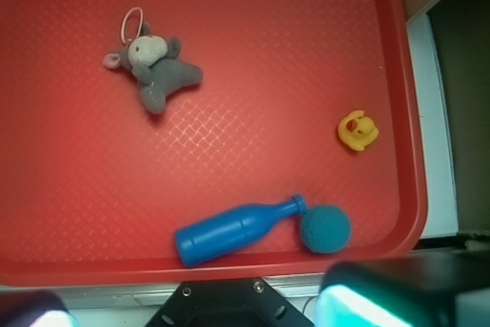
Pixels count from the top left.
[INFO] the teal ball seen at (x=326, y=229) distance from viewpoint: 26.1 cm
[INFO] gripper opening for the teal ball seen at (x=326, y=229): 4.1 cm
